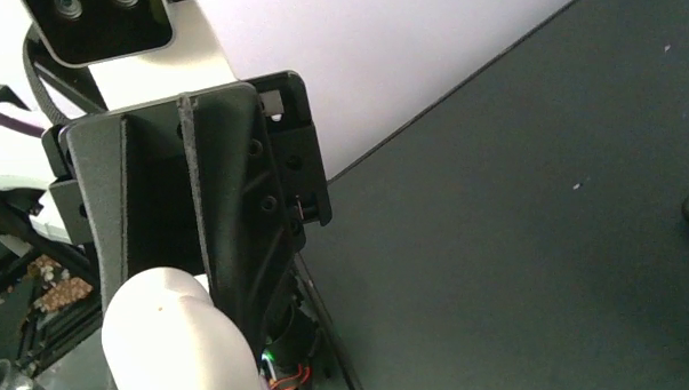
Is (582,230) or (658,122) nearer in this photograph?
(582,230)

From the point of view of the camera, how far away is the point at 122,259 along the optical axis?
0.447ft

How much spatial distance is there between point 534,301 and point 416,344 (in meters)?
0.12

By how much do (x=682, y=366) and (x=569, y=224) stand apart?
0.17m

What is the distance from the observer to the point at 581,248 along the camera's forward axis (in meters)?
0.50

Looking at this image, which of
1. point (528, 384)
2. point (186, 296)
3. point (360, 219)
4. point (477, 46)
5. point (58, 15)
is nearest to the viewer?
point (186, 296)

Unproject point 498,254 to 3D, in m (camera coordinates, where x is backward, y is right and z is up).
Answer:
(-0.539, 0.164, -0.063)

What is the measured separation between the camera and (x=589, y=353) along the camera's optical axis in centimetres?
43.1

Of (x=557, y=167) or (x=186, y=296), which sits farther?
(x=557, y=167)

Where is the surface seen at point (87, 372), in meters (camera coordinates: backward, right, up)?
(-0.762, -0.406, -0.280)

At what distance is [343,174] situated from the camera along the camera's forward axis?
0.77 metres

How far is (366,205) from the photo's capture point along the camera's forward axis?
697 millimetres

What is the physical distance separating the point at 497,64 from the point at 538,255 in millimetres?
357

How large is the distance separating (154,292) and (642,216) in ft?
1.63

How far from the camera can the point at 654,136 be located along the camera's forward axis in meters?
0.54

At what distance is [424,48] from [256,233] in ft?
2.29

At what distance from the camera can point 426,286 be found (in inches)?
21.95

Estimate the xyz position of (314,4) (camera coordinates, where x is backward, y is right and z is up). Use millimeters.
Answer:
(-697, -43, 272)

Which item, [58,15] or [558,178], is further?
[558,178]

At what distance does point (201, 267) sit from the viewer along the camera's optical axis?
0.17m

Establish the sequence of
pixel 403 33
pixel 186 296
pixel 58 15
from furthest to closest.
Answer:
1. pixel 403 33
2. pixel 58 15
3. pixel 186 296

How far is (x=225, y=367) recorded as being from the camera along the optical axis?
0.340 feet
